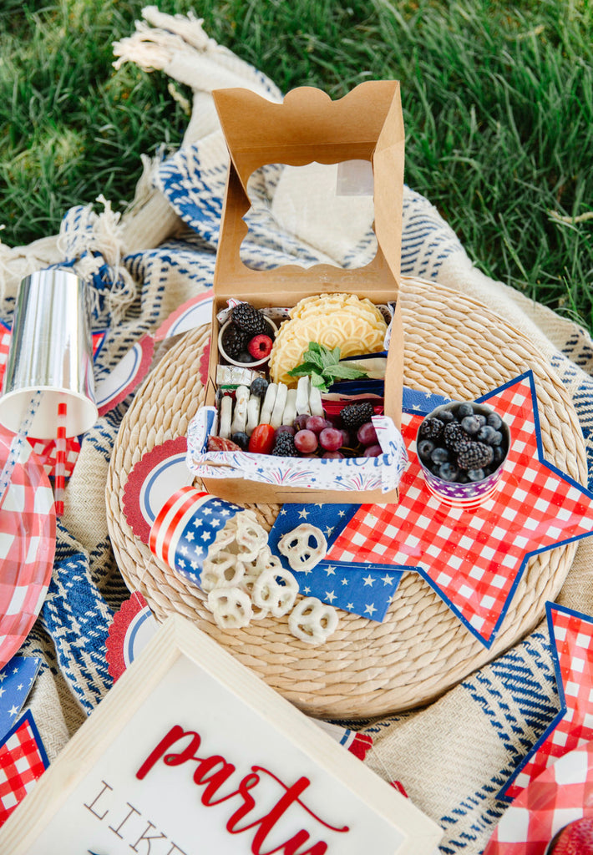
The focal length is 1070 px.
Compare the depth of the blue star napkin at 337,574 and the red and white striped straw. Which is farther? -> the red and white striped straw
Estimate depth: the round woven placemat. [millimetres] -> 771 mm
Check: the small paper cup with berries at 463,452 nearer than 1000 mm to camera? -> yes
